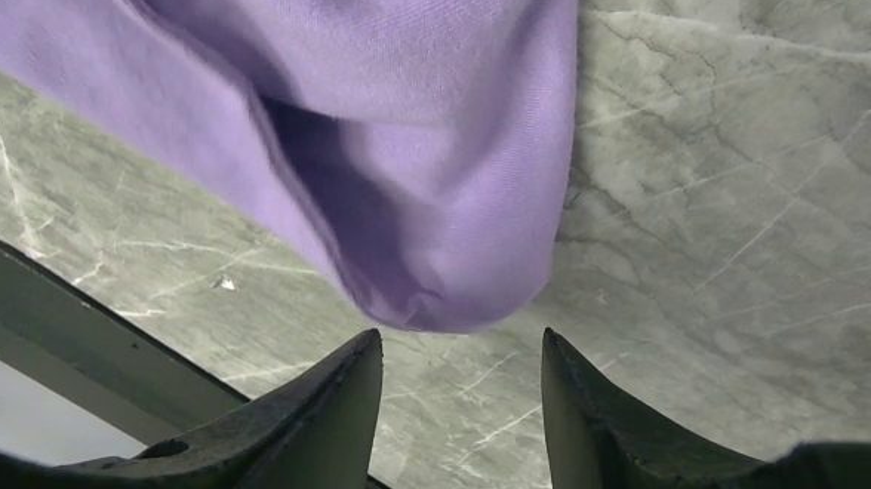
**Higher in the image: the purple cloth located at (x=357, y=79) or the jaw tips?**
the purple cloth located at (x=357, y=79)

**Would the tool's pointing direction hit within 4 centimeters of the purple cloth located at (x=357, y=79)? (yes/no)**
no

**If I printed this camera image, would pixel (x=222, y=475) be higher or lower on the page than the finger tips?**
lower

